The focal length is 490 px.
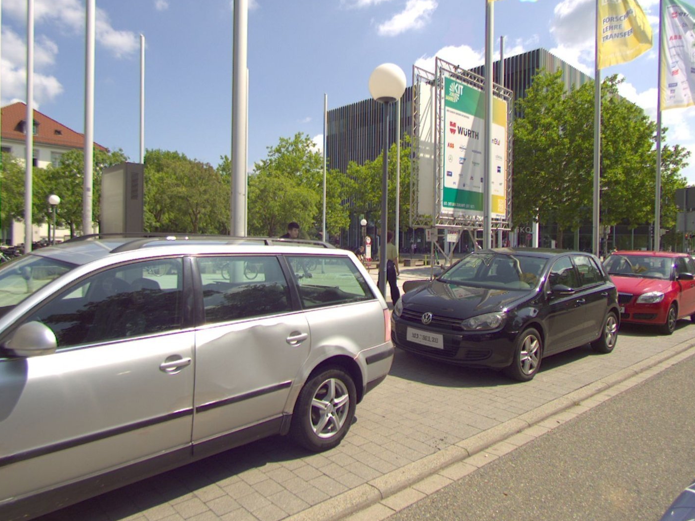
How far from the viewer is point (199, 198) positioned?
2620 centimetres

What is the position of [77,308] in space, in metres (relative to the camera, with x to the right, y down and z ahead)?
(-2.09, 0.36, 3.65)

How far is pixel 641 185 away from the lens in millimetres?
28056

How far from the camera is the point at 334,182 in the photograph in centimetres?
4804

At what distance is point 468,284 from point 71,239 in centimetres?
487

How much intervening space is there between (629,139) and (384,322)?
94.6 ft

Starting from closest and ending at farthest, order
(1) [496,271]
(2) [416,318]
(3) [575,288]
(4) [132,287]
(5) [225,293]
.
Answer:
(4) [132,287] < (5) [225,293] < (2) [416,318] < (3) [575,288] < (1) [496,271]

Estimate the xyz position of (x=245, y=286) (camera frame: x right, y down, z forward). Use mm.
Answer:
(-837, 207, 3971)

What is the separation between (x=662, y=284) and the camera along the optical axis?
9647 millimetres

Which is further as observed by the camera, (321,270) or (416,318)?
(321,270)

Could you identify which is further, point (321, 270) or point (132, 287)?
point (321, 270)

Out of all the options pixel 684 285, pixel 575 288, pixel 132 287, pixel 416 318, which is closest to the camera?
pixel 132 287

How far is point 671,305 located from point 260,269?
778 inches

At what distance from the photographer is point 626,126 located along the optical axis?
1159 inches

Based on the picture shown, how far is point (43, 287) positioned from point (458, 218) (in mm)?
10057

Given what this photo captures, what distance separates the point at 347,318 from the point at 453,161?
14.7 ft

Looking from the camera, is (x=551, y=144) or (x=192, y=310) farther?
(x=551, y=144)

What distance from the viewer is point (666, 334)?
942 centimetres

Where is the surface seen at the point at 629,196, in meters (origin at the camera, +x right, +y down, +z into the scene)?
(15.10, -3.33, 27.76)

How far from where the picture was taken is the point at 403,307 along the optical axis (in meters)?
6.26

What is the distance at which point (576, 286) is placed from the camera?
6.95 metres

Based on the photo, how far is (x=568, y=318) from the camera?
649 cm

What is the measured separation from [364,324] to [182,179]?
74.6ft
